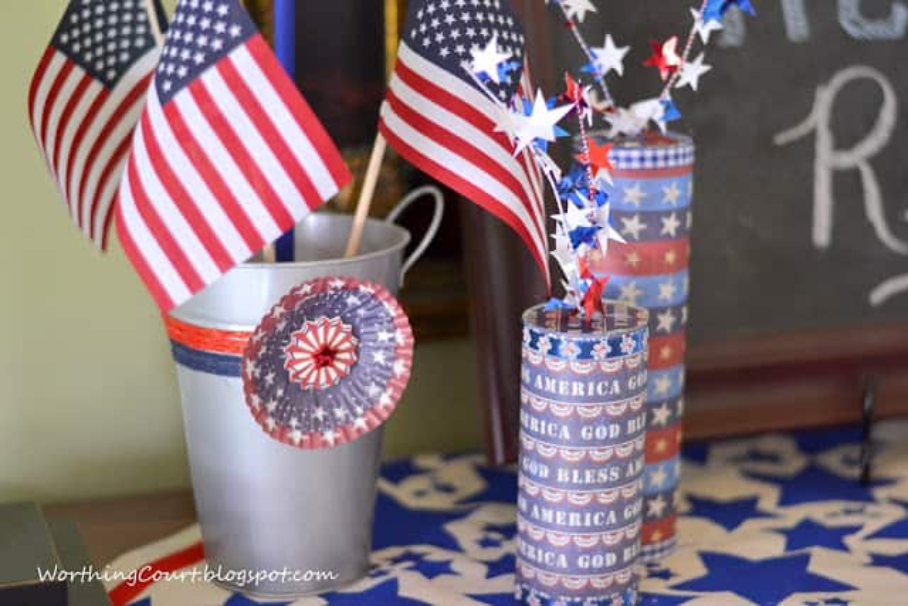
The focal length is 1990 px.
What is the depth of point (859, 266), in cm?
118.3
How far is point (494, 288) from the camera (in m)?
1.10
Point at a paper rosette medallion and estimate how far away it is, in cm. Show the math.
Location: (328, 362)
Edges: (263, 427), (393, 297)
Size in pixels = sqrt((393 - 263)**2 + (427 - 297)**2) = 184 px
Physical size ~ 9.1 cm
Distance = focal length * physical size / size in pixels = 1990 * 9.1 / 184 = 98.4 cm
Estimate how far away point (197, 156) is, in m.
0.91
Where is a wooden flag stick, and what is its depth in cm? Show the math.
Location: (366, 195)
Edges: (349, 256), (380, 134)
Size in pixels = sqrt((380 - 349)**2 + (256 - 134)**2) = 126 px
Physical size ~ 6.3 cm
Distance = focal length * physical size / size in pixels = 1990 * 6.3 / 126 = 99.5 cm
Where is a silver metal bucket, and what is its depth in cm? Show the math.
Location: (270, 474)
Edges: (261, 593), (318, 213)
Size in pixels = sqrt((318 - 261)**2 + (593 - 213)**2) = 384 px
Physical size ~ 19.7 cm
Distance = focal length * physical size / size in pixels = 1990 * 19.7 / 384 = 102.1 cm
